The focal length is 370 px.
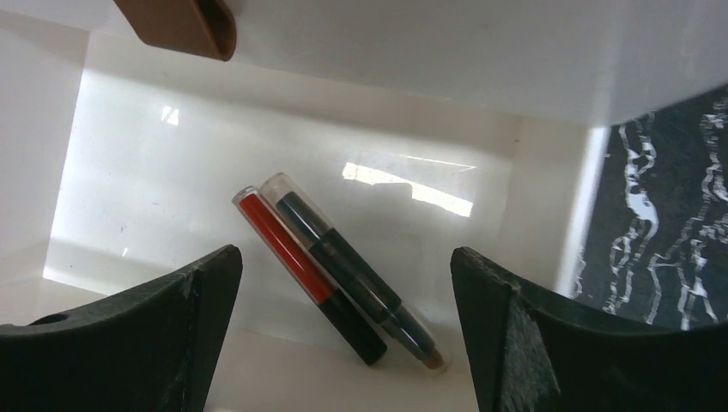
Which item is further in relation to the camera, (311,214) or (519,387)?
(311,214)

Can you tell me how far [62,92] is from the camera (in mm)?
187

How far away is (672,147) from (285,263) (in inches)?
11.16

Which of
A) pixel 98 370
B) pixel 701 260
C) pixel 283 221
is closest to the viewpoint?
pixel 98 370

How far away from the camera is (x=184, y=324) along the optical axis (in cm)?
10.0

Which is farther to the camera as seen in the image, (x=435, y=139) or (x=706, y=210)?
(x=706, y=210)

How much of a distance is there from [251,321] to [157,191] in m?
0.084

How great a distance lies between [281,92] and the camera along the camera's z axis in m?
0.192

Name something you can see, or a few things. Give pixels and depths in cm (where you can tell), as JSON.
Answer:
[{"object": "red barrel", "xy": [293, 258], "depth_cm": 17.9}, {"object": "brown handle", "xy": [175, 24]}]

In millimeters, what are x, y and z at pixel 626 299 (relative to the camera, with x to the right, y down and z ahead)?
(187, 64, 264)

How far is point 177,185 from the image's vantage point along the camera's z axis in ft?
0.633

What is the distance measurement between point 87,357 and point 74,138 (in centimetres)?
17.8

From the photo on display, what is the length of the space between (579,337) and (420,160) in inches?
5.26

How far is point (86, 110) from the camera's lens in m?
0.194

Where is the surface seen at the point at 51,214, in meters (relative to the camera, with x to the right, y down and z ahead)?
(-0.164, 0.002, 0.193)

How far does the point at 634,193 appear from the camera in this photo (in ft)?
0.872

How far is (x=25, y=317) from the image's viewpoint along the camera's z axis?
16.5 centimetres

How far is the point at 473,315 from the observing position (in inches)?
4.80
